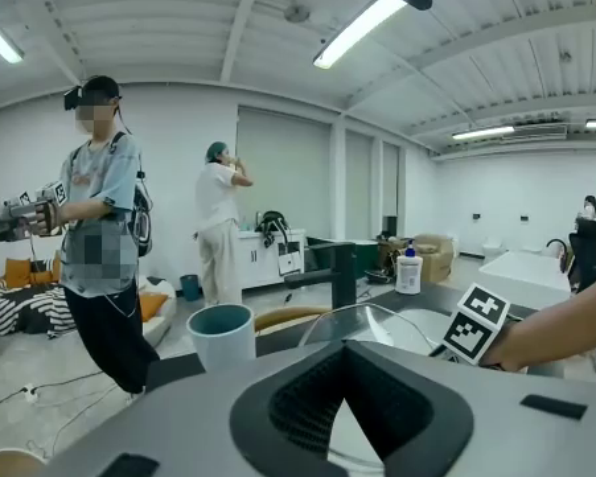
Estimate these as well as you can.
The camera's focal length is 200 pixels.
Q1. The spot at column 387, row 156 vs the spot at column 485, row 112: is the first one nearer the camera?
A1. no

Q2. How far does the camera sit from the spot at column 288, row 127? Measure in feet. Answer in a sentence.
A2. The spot at column 288, row 127 sits 10 ft from the camera.

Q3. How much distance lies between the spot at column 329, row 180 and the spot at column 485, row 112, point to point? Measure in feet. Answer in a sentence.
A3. Taking depth into account, the spot at column 329, row 180 and the spot at column 485, row 112 are 10 ft apart.

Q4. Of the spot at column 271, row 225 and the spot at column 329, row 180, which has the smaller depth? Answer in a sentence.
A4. In this photo, of the spot at column 271, row 225 and the spot at column 329, row 180, the one closer to the camera is the spot at column 271, row 225.

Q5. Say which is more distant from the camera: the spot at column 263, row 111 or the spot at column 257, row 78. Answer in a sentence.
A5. Seen from the camera, of the spot at column 263, row 111 and the spot at column 257, row 78 the further one is the spot at column 263, row 111.

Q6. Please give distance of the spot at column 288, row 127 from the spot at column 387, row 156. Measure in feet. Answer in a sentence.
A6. Measured in 3D, the distance from the spot at column 288, row 127 to the spot at column 387, row 156 is 7 ft.

